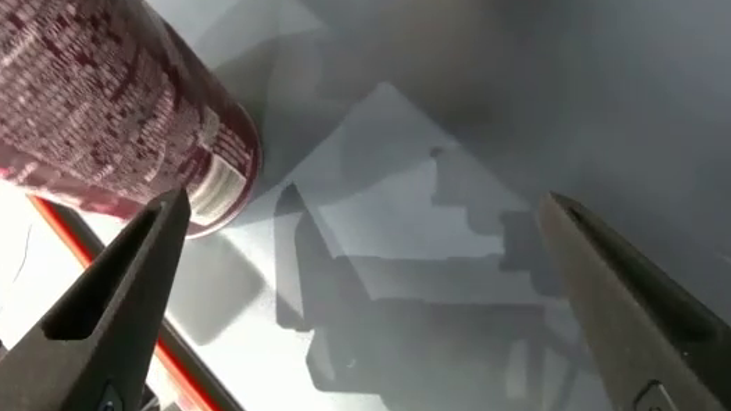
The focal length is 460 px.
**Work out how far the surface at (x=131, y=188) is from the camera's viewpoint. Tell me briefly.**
The surface at (x=131, y=188) is at a depth of 11.9 cm.

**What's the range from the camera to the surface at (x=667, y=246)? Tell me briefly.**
The surface at (x=667, y=246) sits 19.5 cm from the camera.

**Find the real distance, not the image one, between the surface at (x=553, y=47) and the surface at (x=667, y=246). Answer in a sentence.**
A string stretched from the surface at (x=553, y=47) to the surface at (x=667, y=246) would measure 9.9 cm.

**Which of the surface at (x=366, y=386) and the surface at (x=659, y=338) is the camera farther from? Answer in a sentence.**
Of the surface at (x=366, y=386) and the surface at (x=659, y=338), the more distant from the viewpoint is the surface at (x=366, y=386).

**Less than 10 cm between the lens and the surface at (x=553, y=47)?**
No.

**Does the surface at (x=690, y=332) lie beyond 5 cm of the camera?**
Yes.

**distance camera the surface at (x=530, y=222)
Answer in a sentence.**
The photo places the surface at (x=530, y=222) at a depth of 19.9 cm.

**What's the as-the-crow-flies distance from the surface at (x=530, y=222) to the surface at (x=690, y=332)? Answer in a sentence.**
Going straight from the surface at (x=530, y=222) to the surface at (x=690, y=332) covers 11.7 cm.

